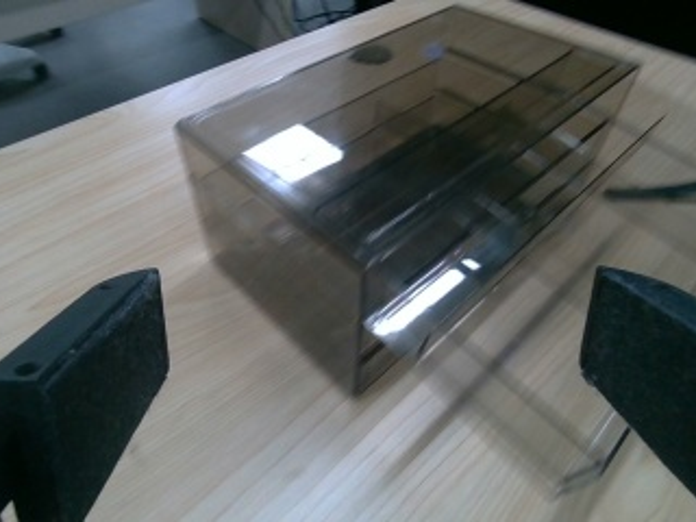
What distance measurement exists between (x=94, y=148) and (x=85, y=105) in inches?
49.44

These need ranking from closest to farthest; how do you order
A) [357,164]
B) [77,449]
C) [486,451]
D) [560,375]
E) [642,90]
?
[77,449]
[357,164]
[486,451]
[560,375]
[642,90]

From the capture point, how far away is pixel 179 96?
17.08 inches

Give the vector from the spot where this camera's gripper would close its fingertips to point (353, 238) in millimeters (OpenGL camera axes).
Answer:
(-2, 16, -63)

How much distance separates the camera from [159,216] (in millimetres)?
330

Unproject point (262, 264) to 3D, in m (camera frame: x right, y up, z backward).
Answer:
(-0.044, -0.002, -0.238)

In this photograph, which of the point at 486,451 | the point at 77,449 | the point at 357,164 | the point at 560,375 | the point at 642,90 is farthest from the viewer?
the point at 642,90

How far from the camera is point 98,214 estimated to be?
0.328m

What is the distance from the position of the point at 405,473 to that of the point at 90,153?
1.112ft

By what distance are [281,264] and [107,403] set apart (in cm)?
14.9

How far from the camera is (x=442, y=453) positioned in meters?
0.230

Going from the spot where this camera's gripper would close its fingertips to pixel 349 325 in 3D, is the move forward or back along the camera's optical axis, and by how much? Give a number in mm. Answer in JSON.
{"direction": "forward", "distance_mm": 86}

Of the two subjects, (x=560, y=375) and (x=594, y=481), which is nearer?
(x=594, y=481)

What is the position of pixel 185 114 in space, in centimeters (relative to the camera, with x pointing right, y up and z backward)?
(-14.6, 13.2, -41.6)

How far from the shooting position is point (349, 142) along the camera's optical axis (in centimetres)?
22.2

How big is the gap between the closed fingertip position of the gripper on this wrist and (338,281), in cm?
7.2

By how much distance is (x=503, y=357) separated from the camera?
26.7cm

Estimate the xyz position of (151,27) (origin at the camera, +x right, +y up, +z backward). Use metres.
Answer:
(-0.767, 0.910, -1.787)

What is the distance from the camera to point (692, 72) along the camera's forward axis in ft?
1.647

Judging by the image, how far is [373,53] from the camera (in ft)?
0.956

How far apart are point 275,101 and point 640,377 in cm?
21.3

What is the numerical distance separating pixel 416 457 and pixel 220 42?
1807 mm

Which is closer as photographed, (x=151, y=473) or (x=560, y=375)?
(x=151, y=473)

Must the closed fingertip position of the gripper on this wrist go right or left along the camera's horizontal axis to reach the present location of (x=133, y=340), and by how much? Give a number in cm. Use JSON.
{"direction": "left", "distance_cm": 4.1}

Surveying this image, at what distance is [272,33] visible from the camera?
5.162 feet

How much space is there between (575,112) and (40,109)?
1.606 m
